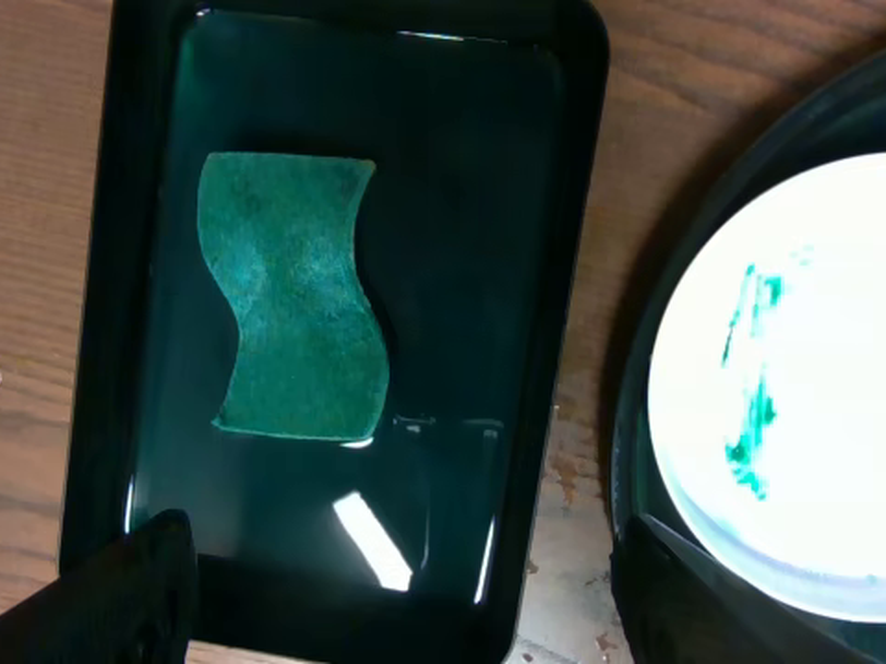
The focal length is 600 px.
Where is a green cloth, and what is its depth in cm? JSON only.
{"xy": [294, 294], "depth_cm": 24.4}
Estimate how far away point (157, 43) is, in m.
0.258
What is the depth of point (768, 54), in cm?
25.6
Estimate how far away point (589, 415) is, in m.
0.269
